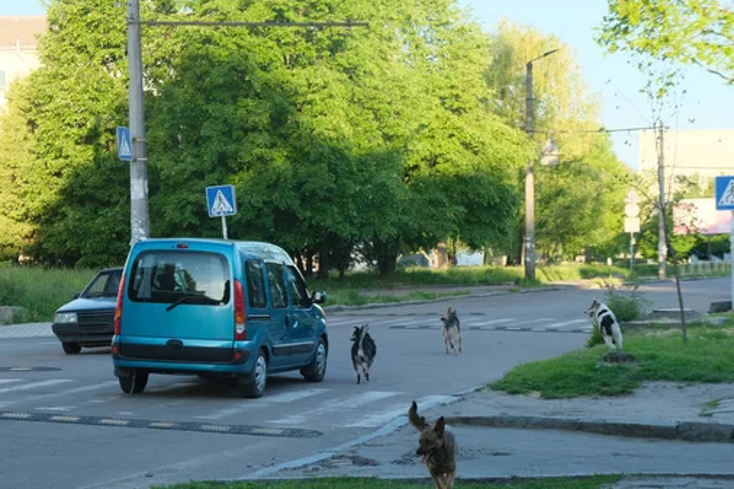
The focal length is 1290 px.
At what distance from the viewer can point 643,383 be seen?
49.4ft

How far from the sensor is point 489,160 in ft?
212

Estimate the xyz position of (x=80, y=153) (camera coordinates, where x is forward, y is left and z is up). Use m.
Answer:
(58.44, 12.94, 4.13)

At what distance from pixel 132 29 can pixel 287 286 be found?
11295 mm

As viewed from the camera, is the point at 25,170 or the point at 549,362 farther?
the point at 25,170

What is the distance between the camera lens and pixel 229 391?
16604 millimetres

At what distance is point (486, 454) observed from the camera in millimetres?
10701

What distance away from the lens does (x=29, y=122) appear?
62.6 meters

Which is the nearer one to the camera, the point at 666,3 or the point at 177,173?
the point at 666,3

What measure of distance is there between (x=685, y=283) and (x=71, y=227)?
3458 centimetres

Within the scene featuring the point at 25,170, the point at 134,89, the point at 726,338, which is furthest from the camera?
the point at 25,170

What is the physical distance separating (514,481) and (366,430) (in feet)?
13.4

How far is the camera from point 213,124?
158 ft

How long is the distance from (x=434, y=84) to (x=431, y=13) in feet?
15.3

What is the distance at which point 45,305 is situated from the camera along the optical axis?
34.0 metres

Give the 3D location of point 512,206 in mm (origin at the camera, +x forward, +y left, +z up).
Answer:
(65829, -7428, 1921)

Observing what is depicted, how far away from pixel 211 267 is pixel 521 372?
4.09 m

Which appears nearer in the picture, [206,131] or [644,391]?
[644,391]

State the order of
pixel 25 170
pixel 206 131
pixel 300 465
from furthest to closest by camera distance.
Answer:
pixel 25 170 > pixel 206 131 > pixel 300 465

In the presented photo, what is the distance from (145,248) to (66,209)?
143ft

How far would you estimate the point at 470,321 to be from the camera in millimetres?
34156

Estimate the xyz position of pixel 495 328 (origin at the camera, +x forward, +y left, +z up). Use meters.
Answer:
(30.61, -3.05, -2.00)

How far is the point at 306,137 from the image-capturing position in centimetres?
4863
